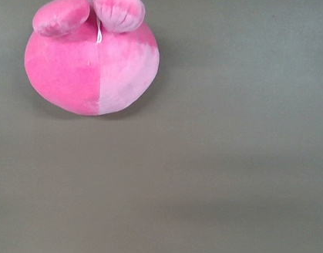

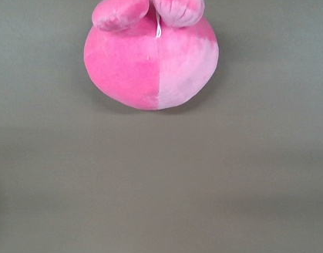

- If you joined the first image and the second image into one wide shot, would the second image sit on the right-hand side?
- No
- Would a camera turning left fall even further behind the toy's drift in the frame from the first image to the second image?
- Yes
